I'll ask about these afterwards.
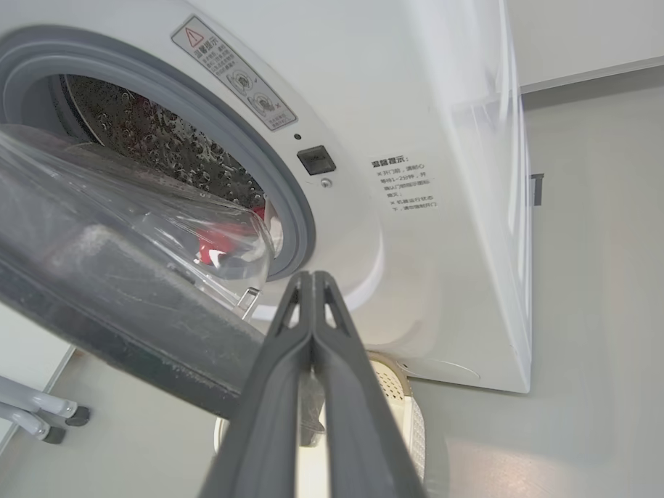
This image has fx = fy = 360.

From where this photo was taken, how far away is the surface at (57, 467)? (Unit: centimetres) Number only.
73.6

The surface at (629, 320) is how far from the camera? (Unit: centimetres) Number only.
52.7

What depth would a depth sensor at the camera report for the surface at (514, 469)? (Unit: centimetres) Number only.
44.9

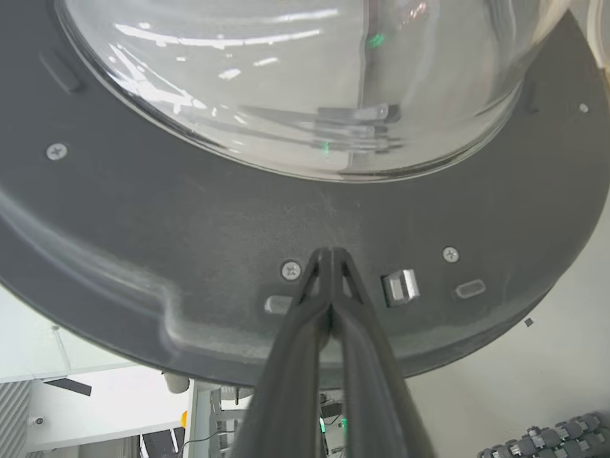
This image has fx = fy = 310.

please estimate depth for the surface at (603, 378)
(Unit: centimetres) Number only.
40.8

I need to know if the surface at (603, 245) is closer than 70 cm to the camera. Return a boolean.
True

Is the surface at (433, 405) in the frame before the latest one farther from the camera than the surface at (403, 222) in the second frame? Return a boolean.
True

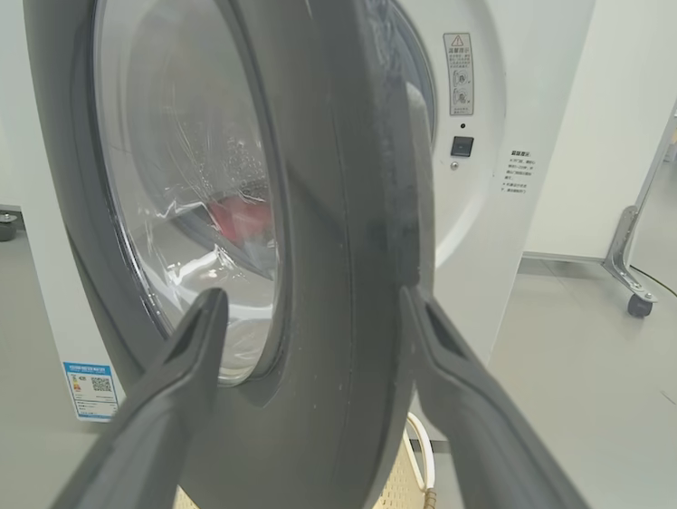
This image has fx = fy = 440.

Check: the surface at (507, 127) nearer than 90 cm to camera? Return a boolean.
True

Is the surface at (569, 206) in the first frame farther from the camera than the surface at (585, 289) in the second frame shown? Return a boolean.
True

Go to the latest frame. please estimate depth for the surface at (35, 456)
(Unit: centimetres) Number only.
57.8

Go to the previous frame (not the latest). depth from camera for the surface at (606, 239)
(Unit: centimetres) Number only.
42.6

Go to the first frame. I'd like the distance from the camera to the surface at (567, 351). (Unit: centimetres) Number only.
52.9

